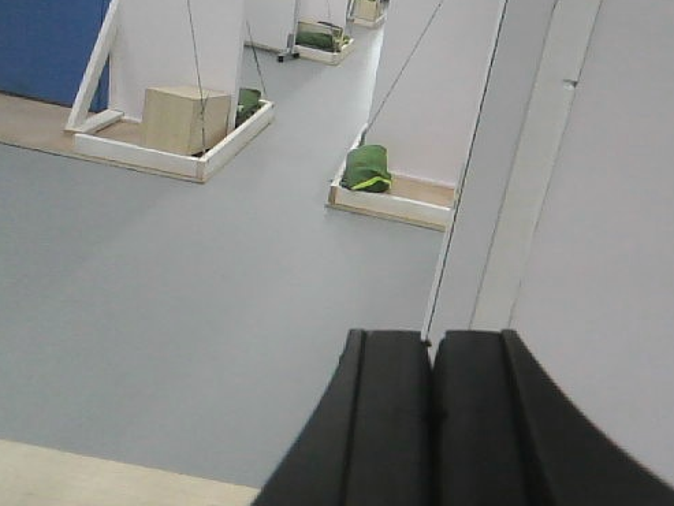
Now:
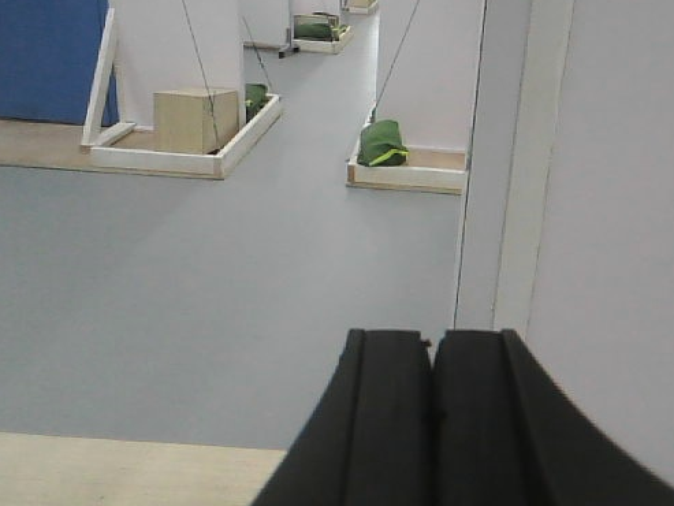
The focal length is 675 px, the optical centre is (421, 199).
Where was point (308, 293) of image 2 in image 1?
[271, 315]
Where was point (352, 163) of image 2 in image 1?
[334, 184]
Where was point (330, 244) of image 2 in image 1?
[301, 265]
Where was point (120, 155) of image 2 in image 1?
[104, 145]
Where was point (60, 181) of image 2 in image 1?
[39, 164]
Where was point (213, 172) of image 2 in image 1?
[195, 175]
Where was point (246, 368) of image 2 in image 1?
[198, 388]
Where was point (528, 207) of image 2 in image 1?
hidden
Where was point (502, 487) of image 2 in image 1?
on the gripper
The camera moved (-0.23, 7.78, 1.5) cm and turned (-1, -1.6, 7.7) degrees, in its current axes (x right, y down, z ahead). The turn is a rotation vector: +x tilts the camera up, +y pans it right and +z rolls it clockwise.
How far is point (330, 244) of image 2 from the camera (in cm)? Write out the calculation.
In image 1: (301, 265)
Lens distortion: small
Without the rotation = (301, 265) rotated by (1, 1.6, -7.7) degrees = (330, 267)
Shift in y = 267 − 244 = 23 px
Pixels from centre = 267 − 199 = 68 px
Depth = (focal length × move down − pixels from centre × move ahead) ÷ shift = (675 × 7.78 − 68 × 1.5) ÷ 23 = (5251.5 − 102) ÷ 23 = 5149.5 ÷ 23 = 223.9 cm
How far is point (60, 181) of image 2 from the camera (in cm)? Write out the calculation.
In image 1: (39, 164)
Lens distortion: too large to triangulate
Depth by eye ≈ 266.0 cm
